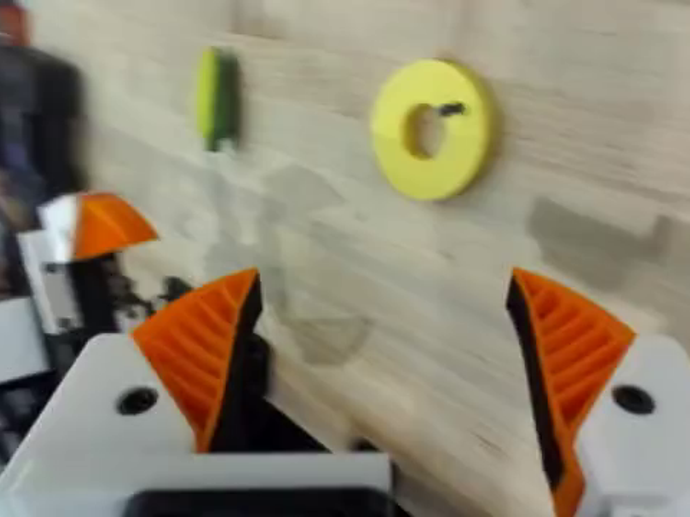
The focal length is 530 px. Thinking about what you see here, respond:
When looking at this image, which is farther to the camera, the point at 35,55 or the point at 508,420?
the point at 35,55

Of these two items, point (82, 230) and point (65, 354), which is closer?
point (82, 230)

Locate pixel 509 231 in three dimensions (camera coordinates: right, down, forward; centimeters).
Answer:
(10.5, -1.7, 32.9)

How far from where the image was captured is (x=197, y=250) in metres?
0.609

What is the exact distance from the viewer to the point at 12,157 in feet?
2.660

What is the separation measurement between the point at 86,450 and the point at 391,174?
26.2cm

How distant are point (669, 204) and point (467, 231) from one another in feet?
0.401

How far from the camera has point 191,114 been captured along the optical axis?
55.3 centimetres

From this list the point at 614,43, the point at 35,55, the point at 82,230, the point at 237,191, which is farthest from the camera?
the point at 35,55

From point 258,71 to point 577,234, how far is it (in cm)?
30.8

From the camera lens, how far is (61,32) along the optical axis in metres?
0.735

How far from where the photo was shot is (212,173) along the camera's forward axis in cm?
55.2

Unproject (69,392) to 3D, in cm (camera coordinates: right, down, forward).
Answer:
(-8.8, 4.3, 17.4)

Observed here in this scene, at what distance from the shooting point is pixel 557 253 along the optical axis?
1.020 ft

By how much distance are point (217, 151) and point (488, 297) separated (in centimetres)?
29.6

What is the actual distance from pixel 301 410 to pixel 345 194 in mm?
239

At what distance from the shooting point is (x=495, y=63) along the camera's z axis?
1.018 ft

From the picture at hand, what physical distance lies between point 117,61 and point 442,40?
0.466 m

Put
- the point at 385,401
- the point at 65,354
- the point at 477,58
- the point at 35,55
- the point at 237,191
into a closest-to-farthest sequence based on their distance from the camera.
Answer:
the point at 477,58, the point at 65,354, the point at 385,401, the point at 237,191, the point at 35,55

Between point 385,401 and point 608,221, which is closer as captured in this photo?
point 608,221

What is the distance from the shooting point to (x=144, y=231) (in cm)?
33.5

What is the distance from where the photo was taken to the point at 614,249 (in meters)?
0.287

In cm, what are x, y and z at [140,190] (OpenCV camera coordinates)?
(-25.7, -8.6, 67.2)
